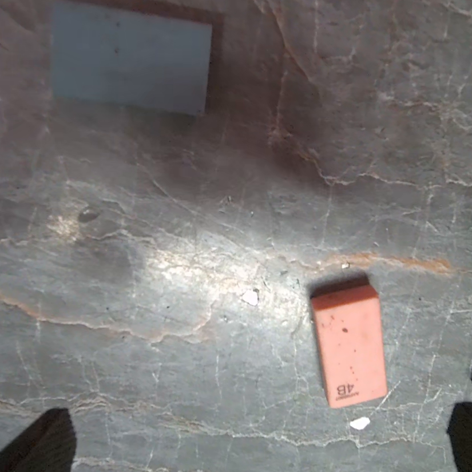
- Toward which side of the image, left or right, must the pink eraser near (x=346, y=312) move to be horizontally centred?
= left
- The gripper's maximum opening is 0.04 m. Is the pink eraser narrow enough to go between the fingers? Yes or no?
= yes
